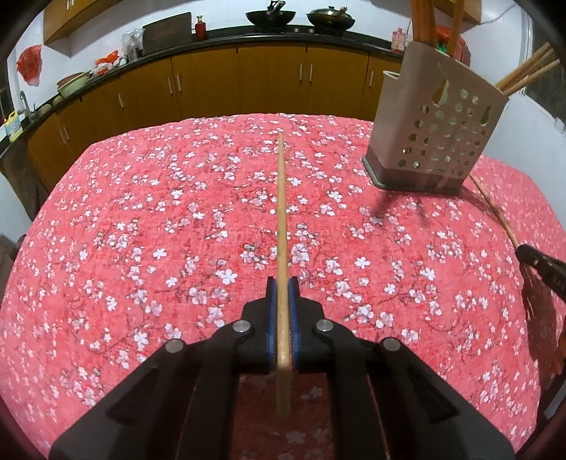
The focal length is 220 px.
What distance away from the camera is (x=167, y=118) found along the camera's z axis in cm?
110.4

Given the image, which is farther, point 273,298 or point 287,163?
point 287,163

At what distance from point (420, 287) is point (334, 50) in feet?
4.291

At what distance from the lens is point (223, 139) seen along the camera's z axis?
0.796ft

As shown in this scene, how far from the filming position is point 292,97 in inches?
43.99

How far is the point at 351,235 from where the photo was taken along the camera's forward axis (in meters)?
0.159

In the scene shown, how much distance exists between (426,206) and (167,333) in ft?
0.800

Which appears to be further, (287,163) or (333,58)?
(333,58)

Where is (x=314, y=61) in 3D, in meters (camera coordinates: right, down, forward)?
(0.182, -0.950, 0.938)

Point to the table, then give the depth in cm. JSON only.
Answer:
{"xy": [142, 230], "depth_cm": 15.5}

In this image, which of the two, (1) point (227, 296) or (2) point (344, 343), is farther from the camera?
(1) point (227, 296)

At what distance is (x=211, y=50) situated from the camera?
0.827m

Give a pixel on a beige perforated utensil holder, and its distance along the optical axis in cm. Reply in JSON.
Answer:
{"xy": [437, 130], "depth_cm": 14.0}

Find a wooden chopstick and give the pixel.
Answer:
(281,212)

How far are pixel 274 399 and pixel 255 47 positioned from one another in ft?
4.340

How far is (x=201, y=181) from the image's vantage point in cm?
19.4

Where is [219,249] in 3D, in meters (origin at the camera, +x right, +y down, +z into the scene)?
(-0.044, 0.013, 0.147)

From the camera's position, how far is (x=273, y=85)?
104.7cm

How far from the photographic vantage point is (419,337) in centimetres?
10.7

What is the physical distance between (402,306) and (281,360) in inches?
3.69
